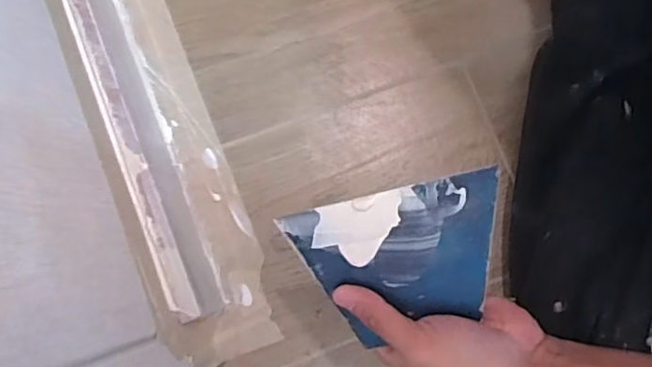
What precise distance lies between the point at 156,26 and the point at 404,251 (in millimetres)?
330

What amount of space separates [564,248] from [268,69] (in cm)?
30.7

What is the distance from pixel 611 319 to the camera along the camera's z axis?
394 mm

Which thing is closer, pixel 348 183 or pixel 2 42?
pixel 2 42

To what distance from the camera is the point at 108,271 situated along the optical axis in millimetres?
359

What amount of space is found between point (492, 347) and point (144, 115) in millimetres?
362

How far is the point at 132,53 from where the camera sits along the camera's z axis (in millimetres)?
551

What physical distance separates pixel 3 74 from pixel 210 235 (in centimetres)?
24.5

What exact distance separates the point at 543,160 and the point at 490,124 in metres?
0.08

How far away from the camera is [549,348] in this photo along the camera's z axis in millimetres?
367

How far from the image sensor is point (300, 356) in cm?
51.5

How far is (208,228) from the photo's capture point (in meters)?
0.53

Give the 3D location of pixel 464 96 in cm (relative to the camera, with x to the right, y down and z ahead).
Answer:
(13.2, -8.2, 55.2)

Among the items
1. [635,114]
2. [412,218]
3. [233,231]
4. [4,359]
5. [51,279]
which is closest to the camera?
[4,359]

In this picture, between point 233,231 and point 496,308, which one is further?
point 233,231

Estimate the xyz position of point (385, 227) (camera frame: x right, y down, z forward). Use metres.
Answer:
(0.039, 0.028, 0.380)

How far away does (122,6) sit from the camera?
0.56 metres

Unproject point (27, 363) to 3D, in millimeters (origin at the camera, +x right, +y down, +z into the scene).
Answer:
(-115, 69, 240)

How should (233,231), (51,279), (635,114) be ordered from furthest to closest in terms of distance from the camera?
1. (233,231)
2. (635,114)
3. (51,279)

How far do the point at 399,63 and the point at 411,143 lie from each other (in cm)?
8.0

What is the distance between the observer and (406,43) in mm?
560

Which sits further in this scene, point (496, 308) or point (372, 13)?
point (372, 13)

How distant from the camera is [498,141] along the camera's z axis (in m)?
0.54
